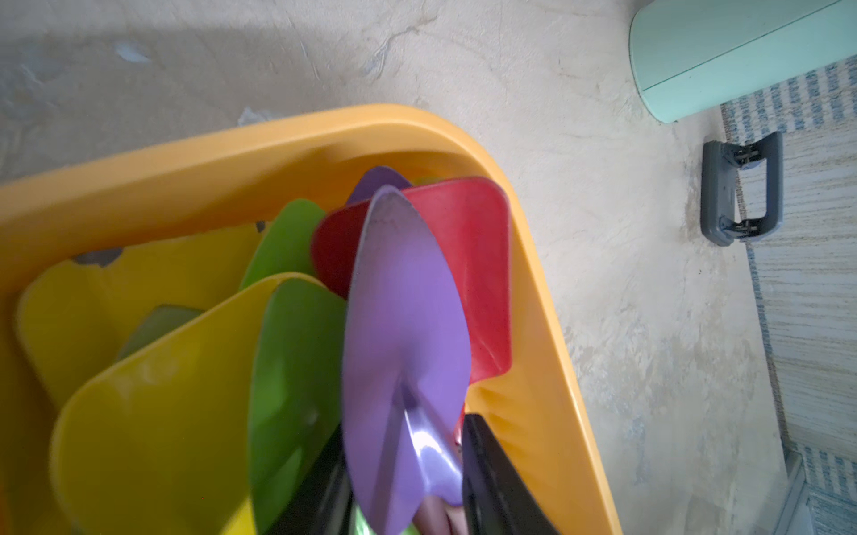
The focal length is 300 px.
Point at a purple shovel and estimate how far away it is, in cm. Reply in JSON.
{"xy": [397, 474], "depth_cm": 7.4}
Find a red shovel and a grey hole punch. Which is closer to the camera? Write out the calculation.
Red shovel: pixel (462, 207), depth ~ 9.5 cm
Grey hole punch: pixel (724, 157), depth ~ 32.8 cm
Comparison: 9.5 < 32.8
Closer to the camera: red shovel
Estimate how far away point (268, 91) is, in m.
0.129
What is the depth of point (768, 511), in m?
0.385
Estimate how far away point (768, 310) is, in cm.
43.1
